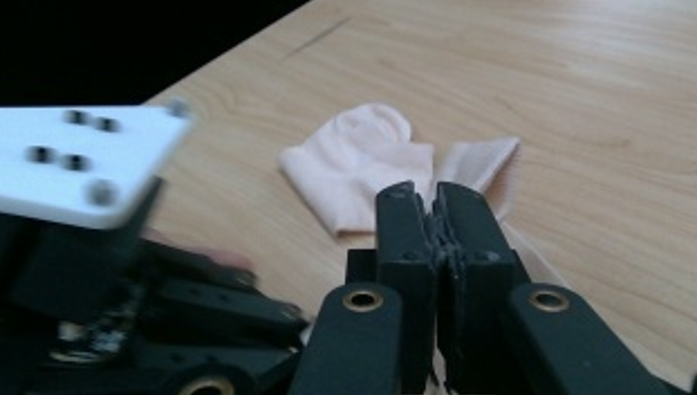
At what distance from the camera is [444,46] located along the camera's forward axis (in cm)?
40.8

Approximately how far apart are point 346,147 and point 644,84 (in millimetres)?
206

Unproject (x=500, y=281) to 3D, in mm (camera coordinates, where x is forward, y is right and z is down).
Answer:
(76, 24, 13)

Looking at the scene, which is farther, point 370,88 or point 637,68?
point 370,88

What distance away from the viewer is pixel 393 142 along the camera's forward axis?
12.61 inches

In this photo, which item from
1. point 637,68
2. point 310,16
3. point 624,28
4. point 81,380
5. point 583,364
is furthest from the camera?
point 310,16

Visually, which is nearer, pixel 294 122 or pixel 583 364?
pixel 583 364

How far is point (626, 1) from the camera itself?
387 mm

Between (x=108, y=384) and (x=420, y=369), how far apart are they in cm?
7.7

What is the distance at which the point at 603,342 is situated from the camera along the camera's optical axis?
6.1cm

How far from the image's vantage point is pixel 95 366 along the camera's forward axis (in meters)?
0.123

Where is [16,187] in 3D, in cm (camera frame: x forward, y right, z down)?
(11.7, -7.6, -0.2)

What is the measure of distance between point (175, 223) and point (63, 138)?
0.697 ft

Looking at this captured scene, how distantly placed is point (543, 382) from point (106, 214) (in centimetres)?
10.2

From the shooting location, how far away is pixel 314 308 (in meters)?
0.260

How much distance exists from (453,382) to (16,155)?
0.380ft

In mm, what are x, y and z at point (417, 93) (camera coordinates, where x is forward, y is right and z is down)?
(371, 54, -80)

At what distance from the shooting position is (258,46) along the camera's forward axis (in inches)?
19.50

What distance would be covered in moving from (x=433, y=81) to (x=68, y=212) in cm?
30.6

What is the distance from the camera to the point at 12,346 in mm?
114

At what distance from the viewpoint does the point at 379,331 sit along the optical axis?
0.215 feet

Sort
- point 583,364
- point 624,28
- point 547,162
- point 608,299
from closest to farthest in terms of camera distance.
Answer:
point 583,364 < point 608,299 < point 547,162 < point 624,28

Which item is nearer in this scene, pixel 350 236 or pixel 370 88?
pixel 350 236
